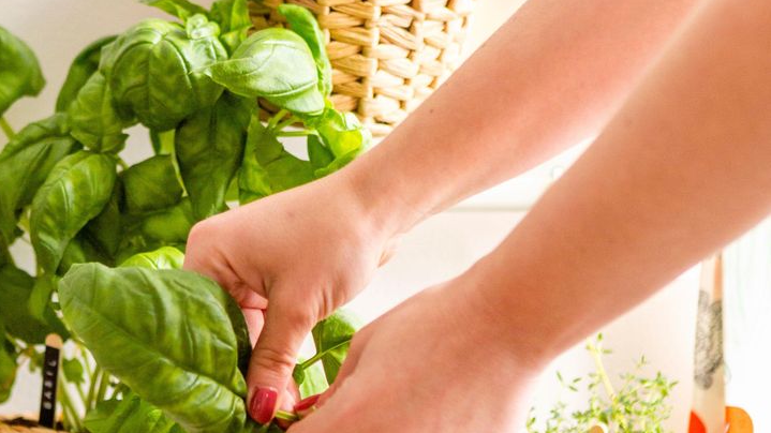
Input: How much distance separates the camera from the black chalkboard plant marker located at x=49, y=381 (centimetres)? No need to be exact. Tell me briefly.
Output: About 111 cm.
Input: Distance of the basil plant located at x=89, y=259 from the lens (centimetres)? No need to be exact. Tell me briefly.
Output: It's 106 cm away.
